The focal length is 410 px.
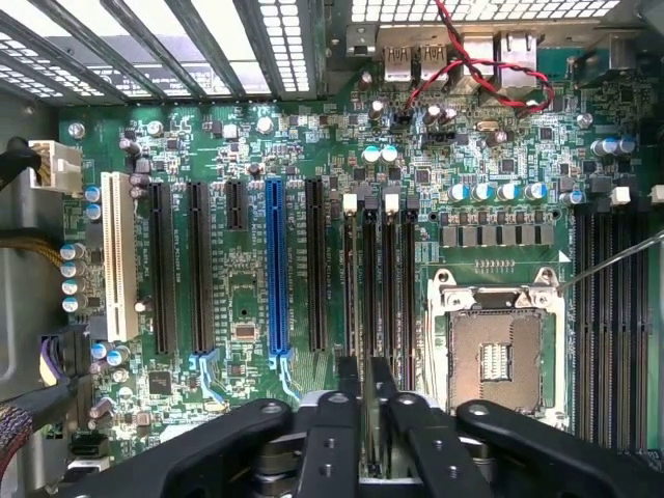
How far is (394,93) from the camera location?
0.21 metres

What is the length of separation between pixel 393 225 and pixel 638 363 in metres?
0.15

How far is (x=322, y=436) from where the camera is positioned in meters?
0.09

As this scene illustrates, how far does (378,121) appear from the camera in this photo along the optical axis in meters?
0.22

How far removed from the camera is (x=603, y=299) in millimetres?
216

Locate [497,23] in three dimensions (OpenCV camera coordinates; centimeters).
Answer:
(7.4, -10.2, 17.9)

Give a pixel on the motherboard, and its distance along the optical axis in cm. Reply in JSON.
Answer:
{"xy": [250, 156], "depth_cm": 21.8}

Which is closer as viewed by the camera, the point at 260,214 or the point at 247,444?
the point at 247,444

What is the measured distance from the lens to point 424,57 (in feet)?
0.66

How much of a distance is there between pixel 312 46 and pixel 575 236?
6.62 inches

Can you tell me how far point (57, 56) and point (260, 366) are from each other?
16.9cm

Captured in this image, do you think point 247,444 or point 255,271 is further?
point 255,271

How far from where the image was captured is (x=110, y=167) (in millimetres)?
217

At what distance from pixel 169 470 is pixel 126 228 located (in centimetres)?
16.1

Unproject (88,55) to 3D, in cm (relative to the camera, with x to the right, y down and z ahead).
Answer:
(-9.7, -8.0, 16.2)

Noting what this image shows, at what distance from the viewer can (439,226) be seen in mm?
219

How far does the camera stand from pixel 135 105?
0.710ft

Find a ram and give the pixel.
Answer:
[370, 398]
